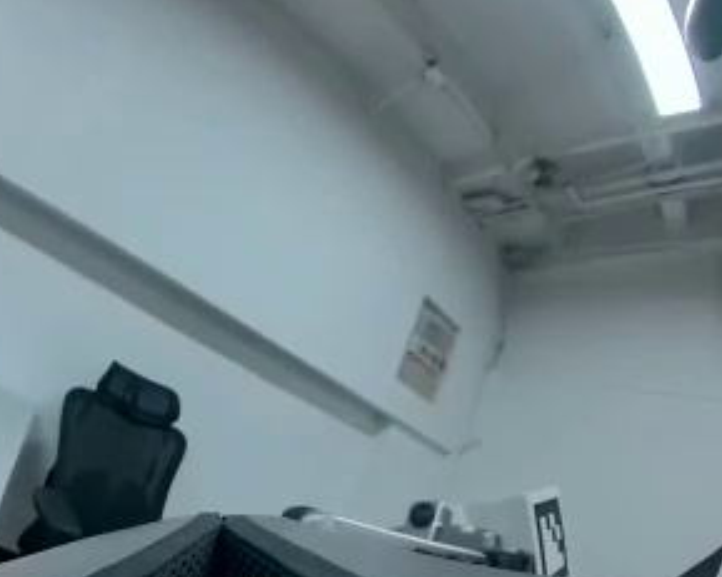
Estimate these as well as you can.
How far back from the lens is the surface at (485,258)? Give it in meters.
3.013
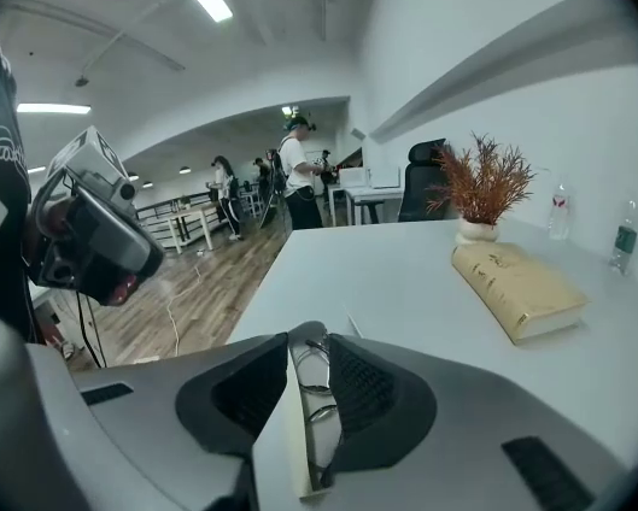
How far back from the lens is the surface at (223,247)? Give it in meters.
2.876
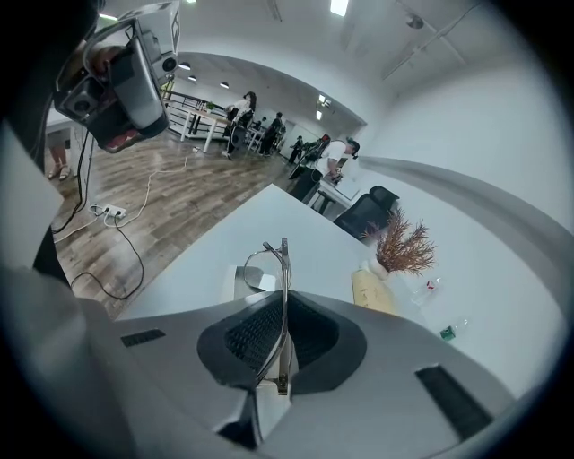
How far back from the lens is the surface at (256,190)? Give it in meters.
2.337
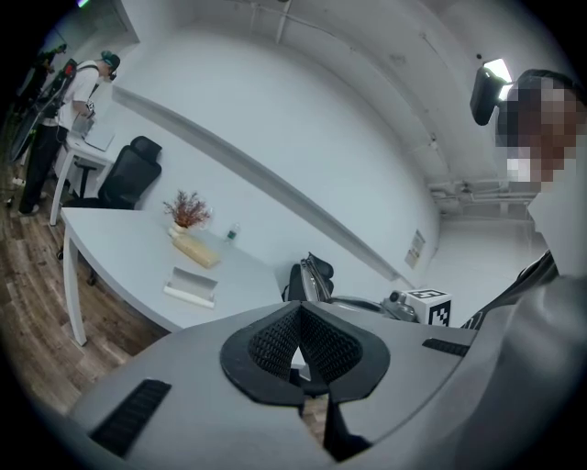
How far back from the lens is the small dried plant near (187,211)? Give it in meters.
0.609
